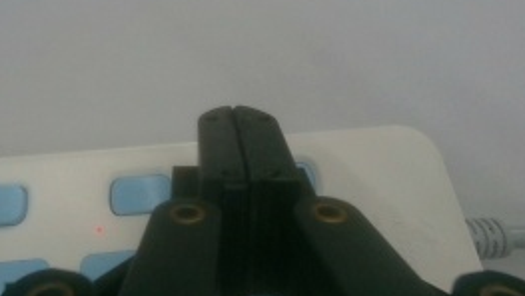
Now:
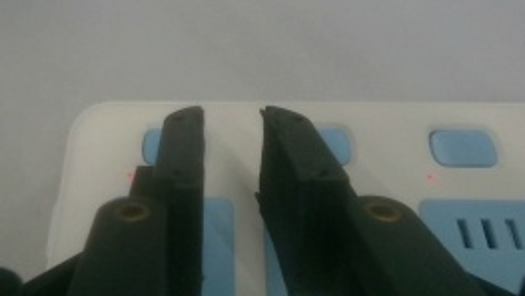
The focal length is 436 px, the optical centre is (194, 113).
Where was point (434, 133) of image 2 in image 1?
hidden
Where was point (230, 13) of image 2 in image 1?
[92, 46]
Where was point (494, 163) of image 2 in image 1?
hidden
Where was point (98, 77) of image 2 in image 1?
out of view
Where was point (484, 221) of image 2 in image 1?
hidden
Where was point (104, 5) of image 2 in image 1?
out of view
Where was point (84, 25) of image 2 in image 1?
out of view
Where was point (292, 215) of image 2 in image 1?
on the gripper
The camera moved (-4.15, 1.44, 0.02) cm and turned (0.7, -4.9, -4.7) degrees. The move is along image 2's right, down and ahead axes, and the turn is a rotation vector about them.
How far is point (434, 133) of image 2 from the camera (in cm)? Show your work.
Same point in image 1: hidden, so can't triangulate
Estimated depth ≈ 12.8 cm
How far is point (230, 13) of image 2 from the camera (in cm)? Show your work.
Same point in image 1: (92, 46)
Lens distortion: small
With the camera's turn undone = (92, 46) rotated by (-0.7, 4.9, 4.7) degrees = (136, 46)
Shift in x = 136 − 230 = -94 px
Pixels from centre = 136 − 194 = -58 px
Depth = (focal length × move right − pixels from centre × move ahead) ÷ shift = (436 × (-4.15) − (-58) × 0.02) ÷ (-94) = (-1809.4 − (-1.16)) ÷ (-94) = -1808.24 ÷ (-94) = 19.2 cm
